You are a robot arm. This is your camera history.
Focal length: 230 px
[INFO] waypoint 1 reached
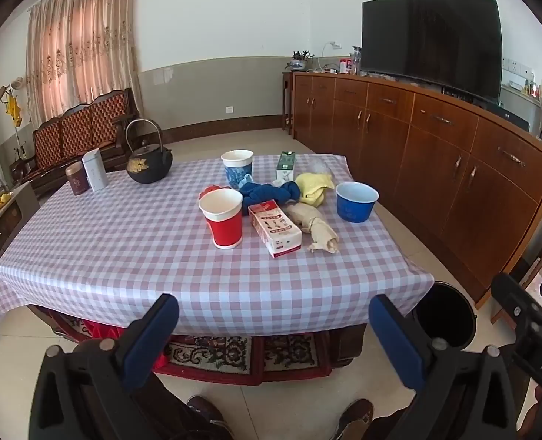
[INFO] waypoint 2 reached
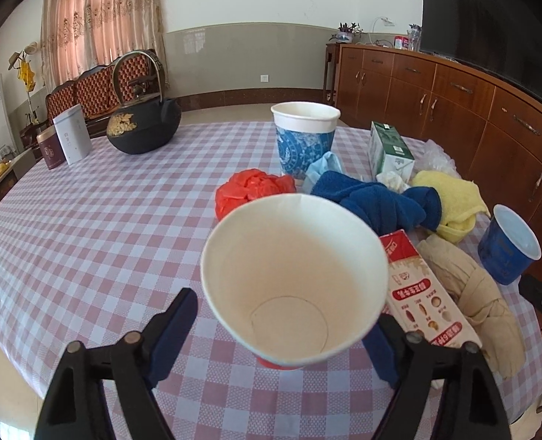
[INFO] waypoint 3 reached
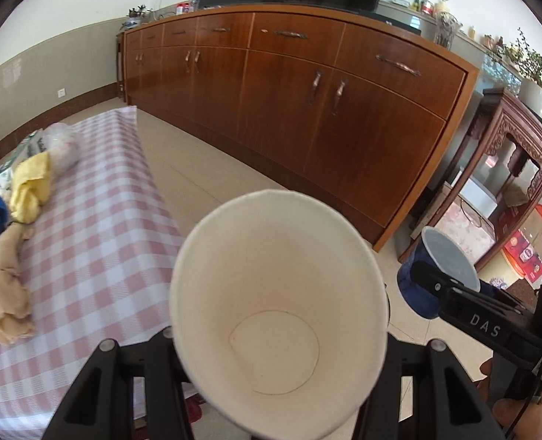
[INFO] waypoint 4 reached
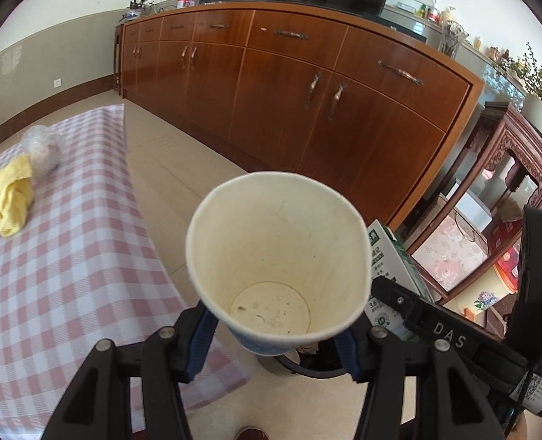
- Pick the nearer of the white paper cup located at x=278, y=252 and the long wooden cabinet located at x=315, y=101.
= white paper cup
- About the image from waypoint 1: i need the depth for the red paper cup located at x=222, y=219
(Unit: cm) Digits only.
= 32.4
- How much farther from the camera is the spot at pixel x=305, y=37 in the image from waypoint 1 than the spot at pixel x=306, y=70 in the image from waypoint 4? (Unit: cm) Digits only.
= 155.5
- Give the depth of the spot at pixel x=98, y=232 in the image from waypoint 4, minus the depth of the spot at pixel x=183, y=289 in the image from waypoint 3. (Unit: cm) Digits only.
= 8.5
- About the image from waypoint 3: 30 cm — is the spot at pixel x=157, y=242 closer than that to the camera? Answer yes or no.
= yes
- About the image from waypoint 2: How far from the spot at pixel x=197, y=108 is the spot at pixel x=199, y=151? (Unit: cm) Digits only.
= 232.8
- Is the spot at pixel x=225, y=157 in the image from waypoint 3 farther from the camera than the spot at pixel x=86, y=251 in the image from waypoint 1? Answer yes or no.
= yes
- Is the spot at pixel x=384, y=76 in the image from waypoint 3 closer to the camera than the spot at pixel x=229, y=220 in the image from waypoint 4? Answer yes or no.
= no
